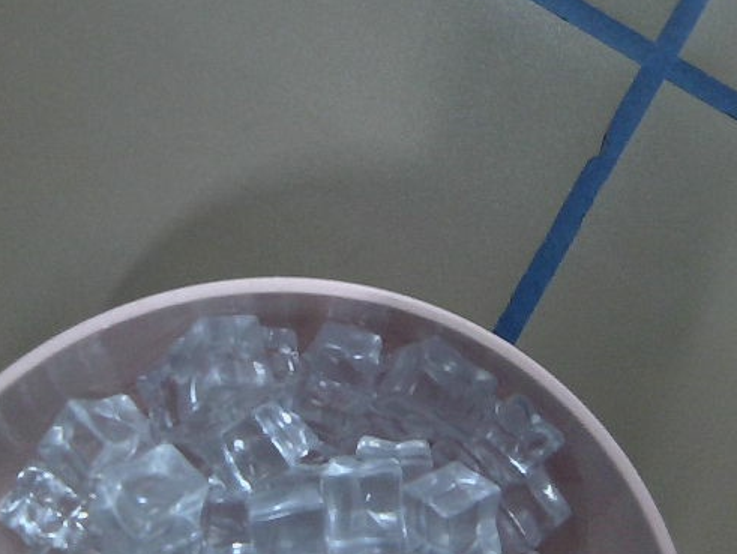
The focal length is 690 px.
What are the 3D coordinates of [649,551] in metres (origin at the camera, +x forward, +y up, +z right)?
(0.172, -0.067, 0.069)

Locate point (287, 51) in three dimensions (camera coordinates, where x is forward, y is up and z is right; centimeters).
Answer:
(25.8, 8.5, -3.0)

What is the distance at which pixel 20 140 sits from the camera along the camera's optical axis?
0.255m

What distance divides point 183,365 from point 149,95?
0.112 meters

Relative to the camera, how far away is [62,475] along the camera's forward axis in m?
0.203

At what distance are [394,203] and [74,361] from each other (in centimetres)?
12.8

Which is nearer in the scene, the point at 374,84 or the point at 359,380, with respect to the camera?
the point at 359,380

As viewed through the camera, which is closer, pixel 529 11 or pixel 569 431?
pixel 569 431

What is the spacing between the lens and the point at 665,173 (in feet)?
0.868

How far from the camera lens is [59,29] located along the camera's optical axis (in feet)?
0.835

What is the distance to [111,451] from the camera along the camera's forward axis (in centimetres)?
20.4

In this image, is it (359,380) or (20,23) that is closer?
(359,380)

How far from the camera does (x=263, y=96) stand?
258 millimetres

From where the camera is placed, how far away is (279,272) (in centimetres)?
26.0

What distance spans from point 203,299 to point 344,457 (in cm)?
7.6

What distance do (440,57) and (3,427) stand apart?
18.9 cm

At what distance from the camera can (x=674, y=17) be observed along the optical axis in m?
0.263

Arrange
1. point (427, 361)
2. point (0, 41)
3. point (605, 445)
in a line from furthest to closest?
point (0, 41) > point (427, 361) > point (605, 445)

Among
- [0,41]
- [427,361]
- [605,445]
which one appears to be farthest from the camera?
[0,41]

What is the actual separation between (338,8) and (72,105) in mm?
105

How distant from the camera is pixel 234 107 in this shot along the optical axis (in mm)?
258

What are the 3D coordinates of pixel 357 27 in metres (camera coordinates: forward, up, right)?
(0.258, 0.094, -0.004)

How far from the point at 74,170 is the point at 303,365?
4.72 inches
